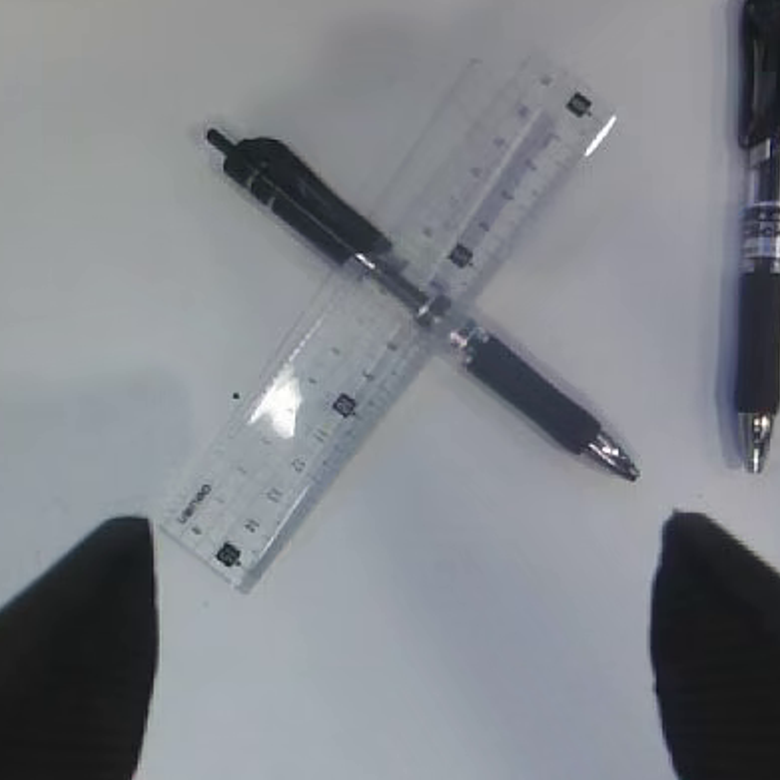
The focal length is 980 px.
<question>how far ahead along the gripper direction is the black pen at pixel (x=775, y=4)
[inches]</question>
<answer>7.4 in</answer>
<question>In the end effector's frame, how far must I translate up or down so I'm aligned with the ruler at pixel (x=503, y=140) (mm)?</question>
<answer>25 mm up</answer>
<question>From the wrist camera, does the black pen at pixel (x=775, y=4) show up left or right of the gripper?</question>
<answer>right</answer>
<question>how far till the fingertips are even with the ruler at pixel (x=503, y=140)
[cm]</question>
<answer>16.1 cm</answer>
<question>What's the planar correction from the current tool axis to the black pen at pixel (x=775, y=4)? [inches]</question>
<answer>4.1 in to the right, then 2.3 in up</answer>
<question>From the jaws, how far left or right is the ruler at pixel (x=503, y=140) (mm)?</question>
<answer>27 mm to the right</answer>
